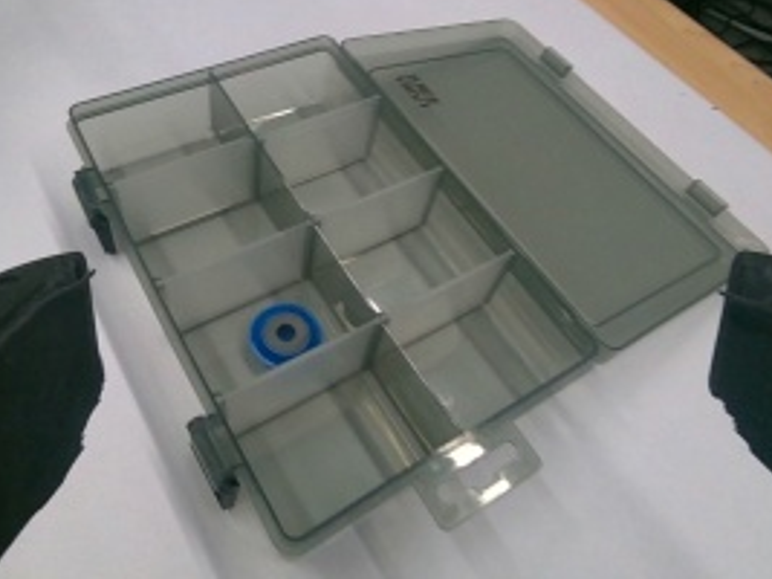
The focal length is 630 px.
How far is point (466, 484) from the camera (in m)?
0.20
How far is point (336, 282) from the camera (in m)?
0.25
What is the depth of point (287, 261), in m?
0.26
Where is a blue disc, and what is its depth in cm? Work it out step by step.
Position in the image: (284, 328)
Endpoints: (252, 347), (314, 316)
Size in pixels = sqrt((314 - 252)**2 + (347 - 316)**2) = 69 px
Real size ~ 2.8 cm
Depth = focal length * real size / size in pixels = 630 * 2.8 / 69 = 25.6 cm
